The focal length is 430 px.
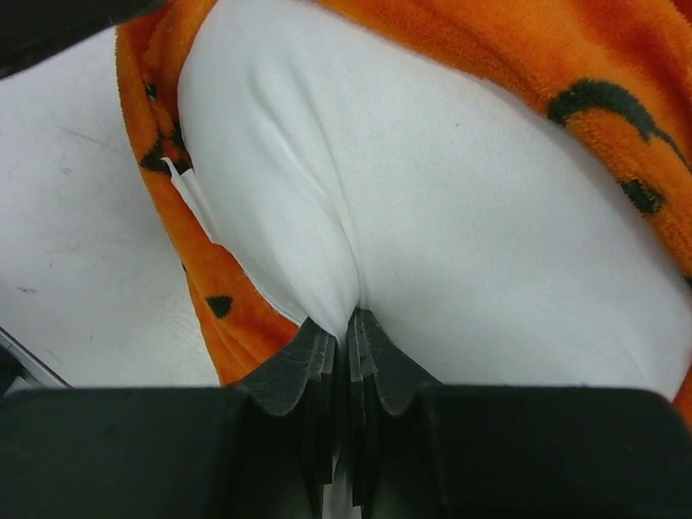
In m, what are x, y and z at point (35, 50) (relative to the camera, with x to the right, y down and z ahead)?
(-0.103, -0.070, 0.141)

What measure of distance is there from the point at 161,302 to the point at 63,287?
8.9cm

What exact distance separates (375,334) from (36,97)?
0.41 metres

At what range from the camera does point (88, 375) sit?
1.122 feet

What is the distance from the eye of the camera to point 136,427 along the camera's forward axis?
3.1 centimetres

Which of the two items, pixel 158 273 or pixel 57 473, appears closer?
pixel 57 473

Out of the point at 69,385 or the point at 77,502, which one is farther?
the point at 69,385

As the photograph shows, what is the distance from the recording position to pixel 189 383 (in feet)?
1.09

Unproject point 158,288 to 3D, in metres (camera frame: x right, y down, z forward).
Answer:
(-0.149, 0.024, 0.342)

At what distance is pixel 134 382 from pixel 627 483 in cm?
37.1

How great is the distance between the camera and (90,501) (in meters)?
0.03

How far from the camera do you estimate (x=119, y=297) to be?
34.5 cm

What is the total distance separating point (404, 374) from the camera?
0.281 ft

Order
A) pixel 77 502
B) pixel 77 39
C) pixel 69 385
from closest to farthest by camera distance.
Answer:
pixel 77 502 < pixel 77 39 < pixel 69 385

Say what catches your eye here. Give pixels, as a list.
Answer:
- small white tag (193, 200)
- white pillow (454, 216)

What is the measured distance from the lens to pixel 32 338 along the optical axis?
0.35m

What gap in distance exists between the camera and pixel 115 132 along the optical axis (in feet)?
1.17

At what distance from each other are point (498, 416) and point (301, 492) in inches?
1.84
